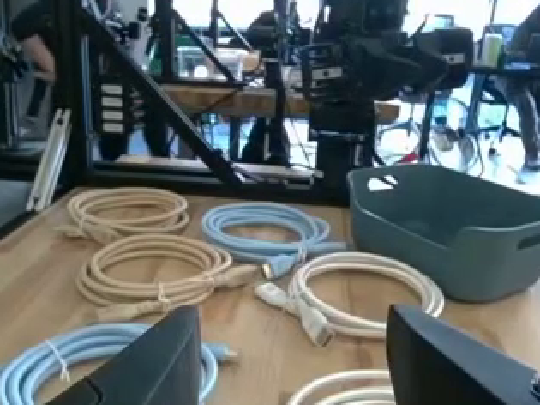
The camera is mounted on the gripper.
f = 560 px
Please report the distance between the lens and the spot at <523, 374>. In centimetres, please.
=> 7.6
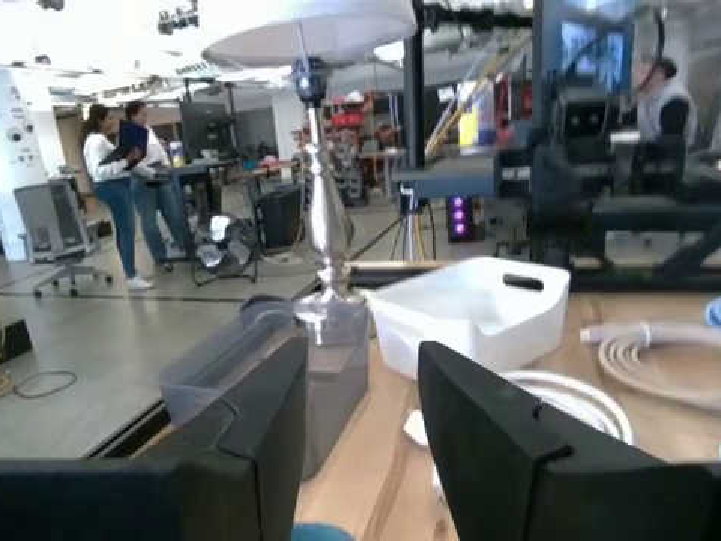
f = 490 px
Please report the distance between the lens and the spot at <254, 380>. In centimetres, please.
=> 8.2
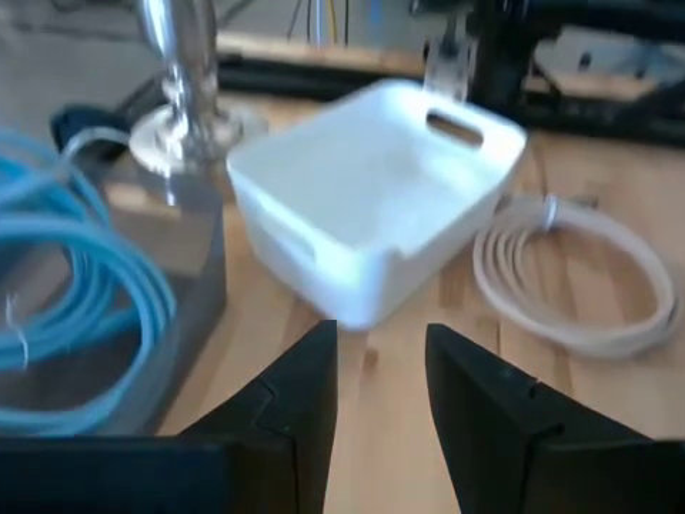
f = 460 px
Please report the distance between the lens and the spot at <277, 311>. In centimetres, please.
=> 32.2
